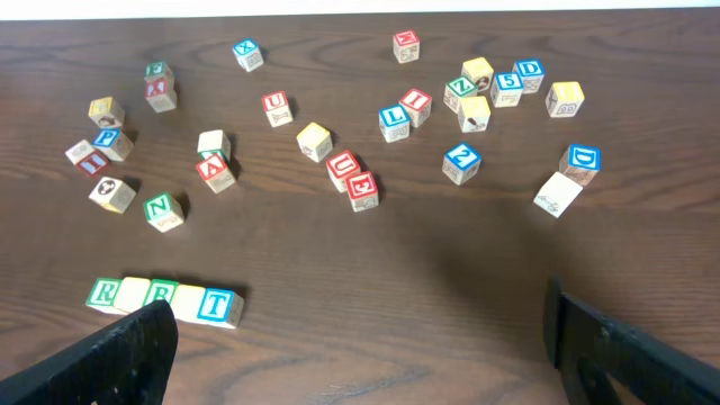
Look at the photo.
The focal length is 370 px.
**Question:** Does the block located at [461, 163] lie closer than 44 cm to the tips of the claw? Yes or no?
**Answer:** yes

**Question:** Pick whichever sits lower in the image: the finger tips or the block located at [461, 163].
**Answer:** the finger tips

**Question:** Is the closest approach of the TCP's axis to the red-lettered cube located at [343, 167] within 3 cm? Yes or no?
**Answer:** no

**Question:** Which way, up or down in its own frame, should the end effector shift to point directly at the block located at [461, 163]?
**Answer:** down

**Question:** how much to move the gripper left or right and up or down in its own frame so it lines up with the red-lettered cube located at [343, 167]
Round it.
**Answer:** left: 2 cm, down: 7 cm

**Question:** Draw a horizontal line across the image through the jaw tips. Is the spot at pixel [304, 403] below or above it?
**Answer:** below

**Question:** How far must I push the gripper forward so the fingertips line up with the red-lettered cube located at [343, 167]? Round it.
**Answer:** 32 cm

